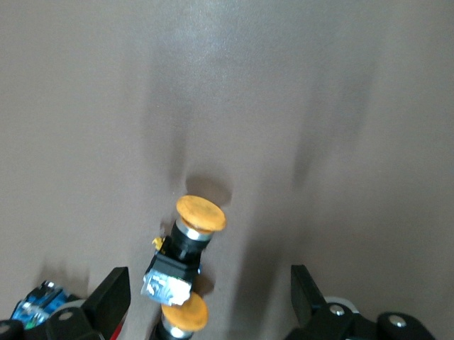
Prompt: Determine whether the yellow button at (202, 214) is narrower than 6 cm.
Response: Yes.

